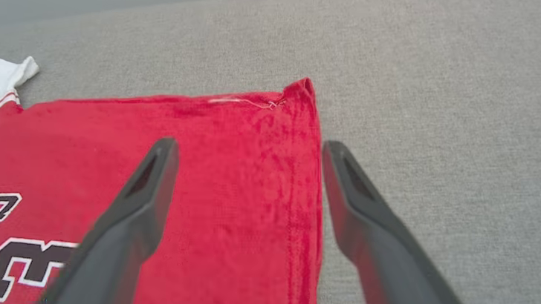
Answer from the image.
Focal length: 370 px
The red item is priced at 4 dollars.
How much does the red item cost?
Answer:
4 dollars
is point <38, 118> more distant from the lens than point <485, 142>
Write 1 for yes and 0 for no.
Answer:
1
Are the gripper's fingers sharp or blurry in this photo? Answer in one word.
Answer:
Blurry
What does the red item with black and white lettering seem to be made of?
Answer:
Soft fabric
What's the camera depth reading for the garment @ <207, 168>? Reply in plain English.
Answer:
In camera coordinates, the garment @ <207, 168> has a depth of 26.5 centimeters.
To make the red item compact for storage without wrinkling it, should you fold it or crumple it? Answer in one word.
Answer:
Fold
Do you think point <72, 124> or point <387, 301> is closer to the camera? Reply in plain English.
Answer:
Weighing point <72, 124> against point <387, 301> for camera distance, the nearer is point <387, 301>.
